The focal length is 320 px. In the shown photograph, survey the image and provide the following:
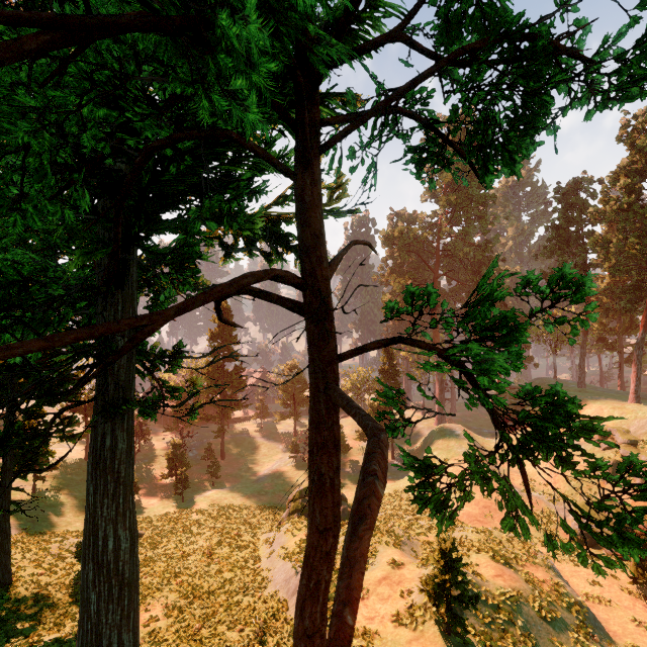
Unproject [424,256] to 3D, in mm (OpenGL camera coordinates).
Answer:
(20969, 14014, -67438)

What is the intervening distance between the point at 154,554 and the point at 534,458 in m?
28.3

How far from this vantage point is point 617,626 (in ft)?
53.2

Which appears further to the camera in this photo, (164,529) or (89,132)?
(164,529)

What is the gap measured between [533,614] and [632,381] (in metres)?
30.5

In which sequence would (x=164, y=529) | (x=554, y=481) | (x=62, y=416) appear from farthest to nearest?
(x=62, y=416) → (x=554, y=481) → (x=164, y=529)

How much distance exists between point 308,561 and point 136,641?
12.5m

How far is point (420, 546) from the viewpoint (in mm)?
19062

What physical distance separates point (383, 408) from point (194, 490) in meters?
26.7

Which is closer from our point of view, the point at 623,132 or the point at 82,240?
the point at 82,240

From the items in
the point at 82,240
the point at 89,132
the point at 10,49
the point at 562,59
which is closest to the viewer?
the point at 10,49

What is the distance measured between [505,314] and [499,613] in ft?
54.6

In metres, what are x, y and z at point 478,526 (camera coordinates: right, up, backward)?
(12.05, -15.74, -25.12)

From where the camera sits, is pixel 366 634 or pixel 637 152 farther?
pixel 637 152

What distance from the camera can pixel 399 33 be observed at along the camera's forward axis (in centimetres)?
391

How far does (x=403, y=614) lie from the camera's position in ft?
43.4

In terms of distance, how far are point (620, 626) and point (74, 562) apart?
107 ft

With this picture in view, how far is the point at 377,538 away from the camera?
1866 cm

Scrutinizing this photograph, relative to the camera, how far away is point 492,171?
4.39 metres

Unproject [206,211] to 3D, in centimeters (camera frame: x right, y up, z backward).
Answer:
(-163, 156, -452)

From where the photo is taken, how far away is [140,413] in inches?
675

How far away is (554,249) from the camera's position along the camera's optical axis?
153ft

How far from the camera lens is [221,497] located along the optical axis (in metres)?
35.6
